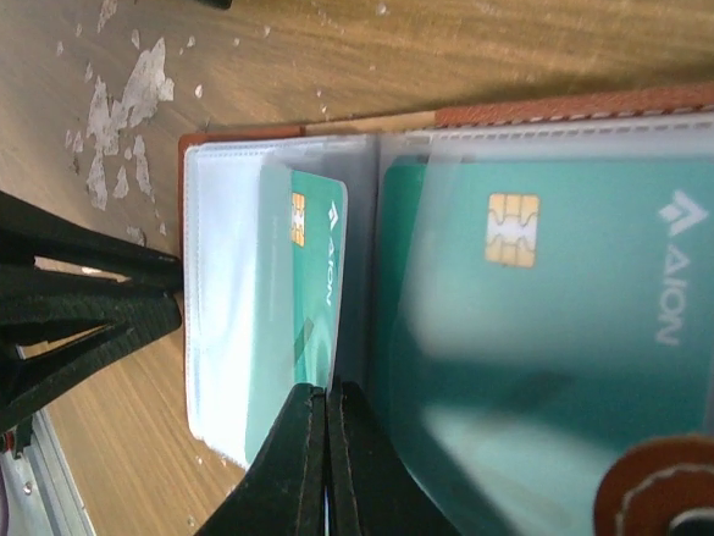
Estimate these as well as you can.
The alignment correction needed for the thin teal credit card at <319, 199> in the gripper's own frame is 2 mm left and 39 mm up.
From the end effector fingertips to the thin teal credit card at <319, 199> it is 42 mm.
